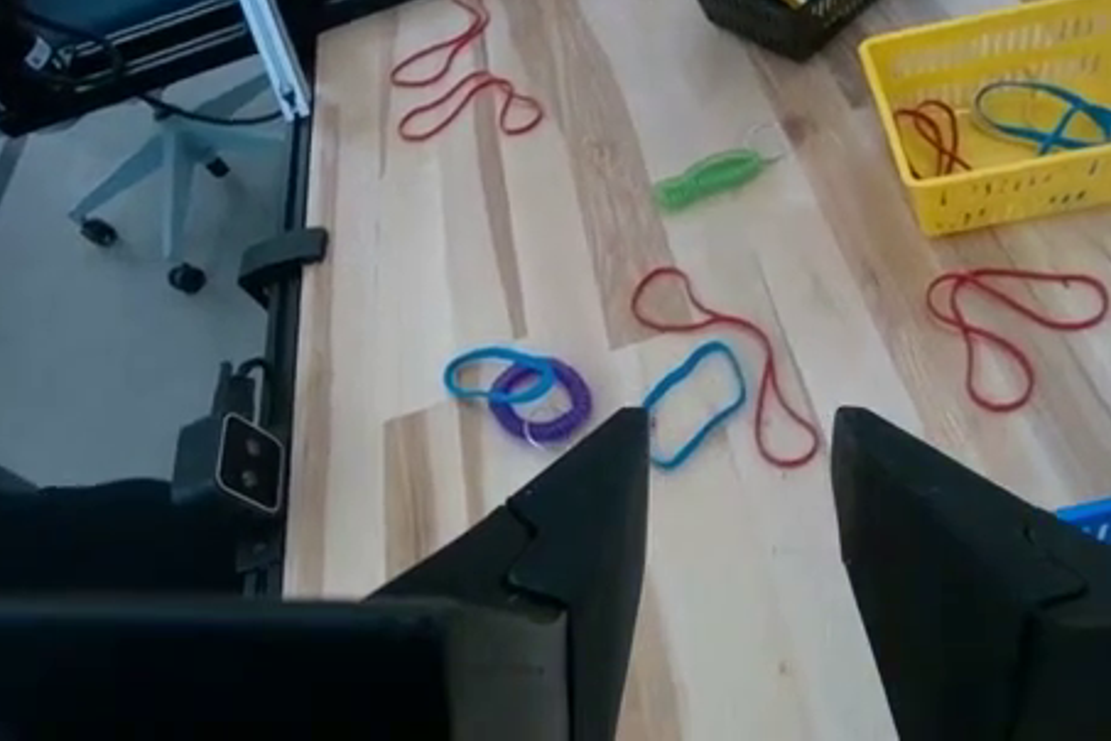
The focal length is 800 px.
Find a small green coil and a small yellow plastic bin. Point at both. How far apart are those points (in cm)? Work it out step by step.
Small green coil: at (732, 165), depth: about 48.1 cm
Small yellow plastic bin: at (1097, 42), depth: about 44.0 cm
Offset across the image: about 21.0 cm
Depth offset = 48.1 - 44.0 = 4.1 cm
Distance = sqrt(offset across the image^2 + depth offset^2) = sqrt(21.0^2 + 4.1^2) = 21.4 cm
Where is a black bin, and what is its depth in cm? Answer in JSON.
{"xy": [793, 30], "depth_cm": 48.5}
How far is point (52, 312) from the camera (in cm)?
186.4
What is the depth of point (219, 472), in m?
0.374
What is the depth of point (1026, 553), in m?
0.065
